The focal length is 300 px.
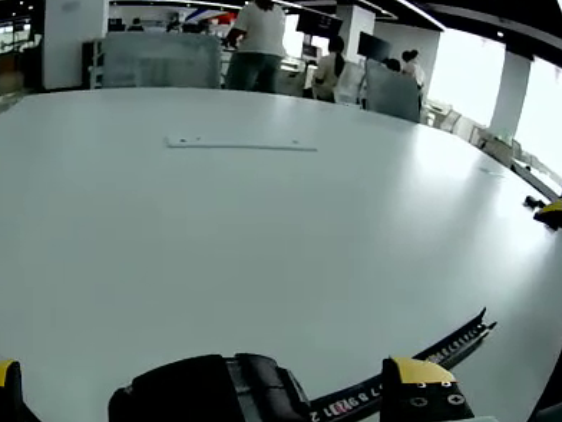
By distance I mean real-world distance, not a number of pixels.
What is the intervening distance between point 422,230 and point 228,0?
664.0cm

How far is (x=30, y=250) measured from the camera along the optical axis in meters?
0.202

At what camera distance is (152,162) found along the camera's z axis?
386 millimetres

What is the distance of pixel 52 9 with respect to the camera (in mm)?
2796

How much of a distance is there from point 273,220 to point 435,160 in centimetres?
60.0

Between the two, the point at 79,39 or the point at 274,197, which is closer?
the point at 274,197

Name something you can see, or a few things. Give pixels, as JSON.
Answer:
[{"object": "case", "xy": [205, 419]}]

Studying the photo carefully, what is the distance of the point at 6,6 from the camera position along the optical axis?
9.582 feet

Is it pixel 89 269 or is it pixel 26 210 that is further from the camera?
pixel 26 210

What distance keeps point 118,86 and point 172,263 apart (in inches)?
37.99

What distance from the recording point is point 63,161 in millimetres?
345

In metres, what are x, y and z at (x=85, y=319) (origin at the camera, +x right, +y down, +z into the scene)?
(-0.134, 0.077, 0.171)

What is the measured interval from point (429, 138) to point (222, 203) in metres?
0.887

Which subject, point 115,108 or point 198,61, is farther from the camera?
point 198,61

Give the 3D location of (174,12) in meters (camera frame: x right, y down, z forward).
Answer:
(-1.959, -4.093, 4.964)

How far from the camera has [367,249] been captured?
32.1 cm

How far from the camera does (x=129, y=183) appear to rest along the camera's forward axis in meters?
0.331

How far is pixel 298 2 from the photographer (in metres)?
5.594
